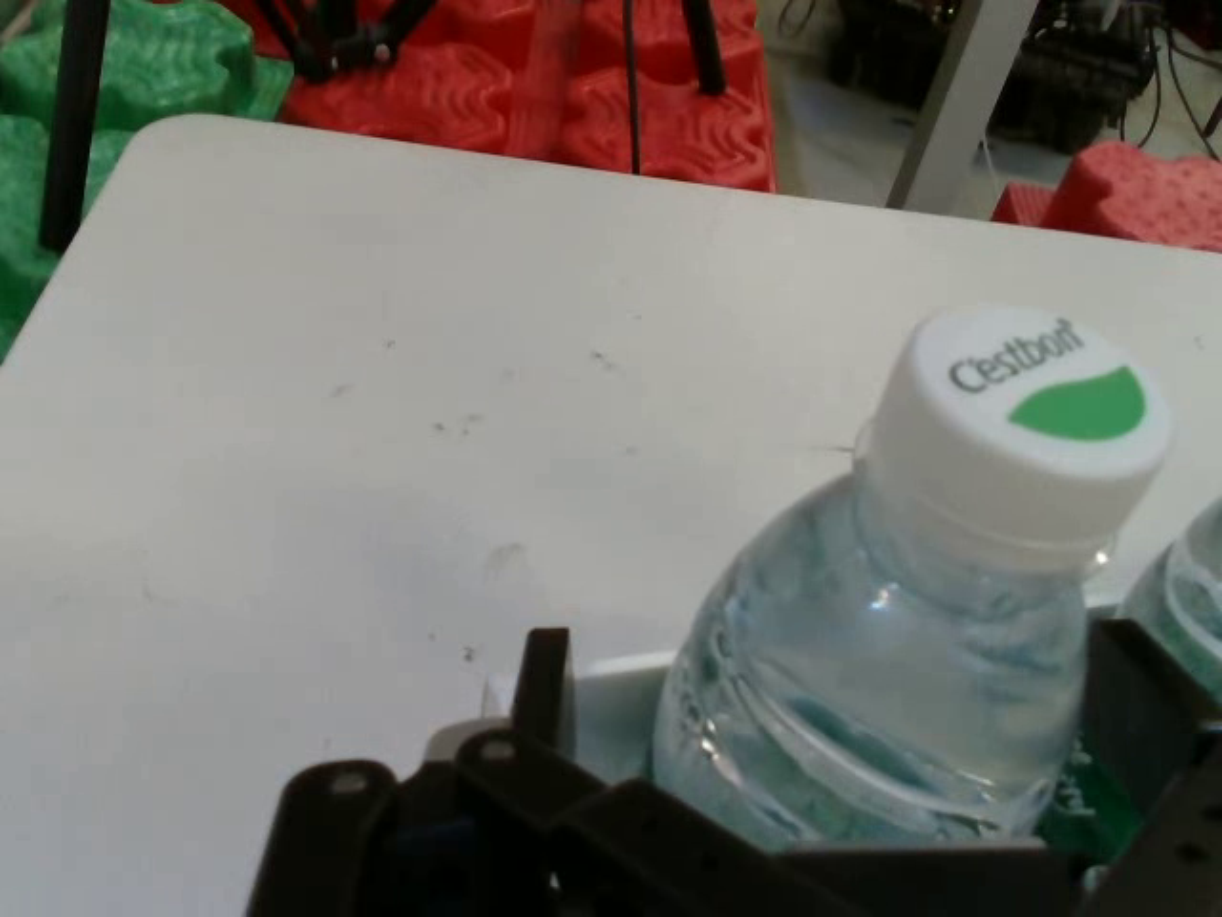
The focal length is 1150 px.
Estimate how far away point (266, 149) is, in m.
0.481
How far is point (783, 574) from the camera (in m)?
0.160
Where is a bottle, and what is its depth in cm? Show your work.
Location: (875, 677)
Edge pixels: (781, 516), (1084, 667)
Apparent size = sqrt((1084 - 781)^2 + (667 - 516)^2) = 339 px
Real size: about 4.5 cm
Depth = focal length * real size / apparent size = 1150 * 4.5 / 339 = 15.3 cm
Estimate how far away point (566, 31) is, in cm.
79.5
